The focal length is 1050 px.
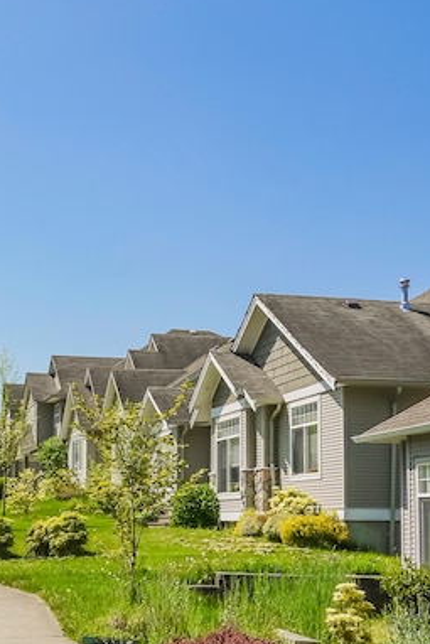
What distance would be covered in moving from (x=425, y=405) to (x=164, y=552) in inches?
282

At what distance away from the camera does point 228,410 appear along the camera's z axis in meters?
31.0

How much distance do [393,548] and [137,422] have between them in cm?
1003

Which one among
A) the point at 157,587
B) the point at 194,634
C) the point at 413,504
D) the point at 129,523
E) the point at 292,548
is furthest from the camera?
the point at 292,548

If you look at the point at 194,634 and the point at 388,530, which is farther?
the point at 388,530

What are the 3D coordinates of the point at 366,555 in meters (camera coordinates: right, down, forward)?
(3.15, 4.85, 21.85)

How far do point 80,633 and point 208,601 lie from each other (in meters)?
2.91

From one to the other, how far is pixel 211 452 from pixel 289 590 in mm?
19398

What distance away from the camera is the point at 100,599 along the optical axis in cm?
1505

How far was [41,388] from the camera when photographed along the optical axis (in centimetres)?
6025

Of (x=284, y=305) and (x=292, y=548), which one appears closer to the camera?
(x=292, y=548)

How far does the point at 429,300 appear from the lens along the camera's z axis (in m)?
31.4

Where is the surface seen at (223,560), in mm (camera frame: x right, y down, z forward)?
(165, 4667, 20507)

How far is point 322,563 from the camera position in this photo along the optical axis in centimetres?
1496

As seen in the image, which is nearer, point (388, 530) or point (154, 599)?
point (154, 599)

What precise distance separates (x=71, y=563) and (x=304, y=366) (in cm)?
848

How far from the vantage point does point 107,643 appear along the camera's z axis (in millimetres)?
11806

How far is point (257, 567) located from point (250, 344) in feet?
48.3

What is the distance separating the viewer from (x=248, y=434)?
97.2 ft

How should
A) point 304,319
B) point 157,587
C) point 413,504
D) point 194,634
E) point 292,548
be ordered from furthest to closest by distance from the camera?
point 304,319, point 292,548, point 413,504, point 157,587, point 194,634

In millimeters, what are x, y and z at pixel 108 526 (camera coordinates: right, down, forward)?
(-3133, 6049, 30868)

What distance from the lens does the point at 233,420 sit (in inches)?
1212

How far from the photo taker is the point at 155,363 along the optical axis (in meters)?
46.6
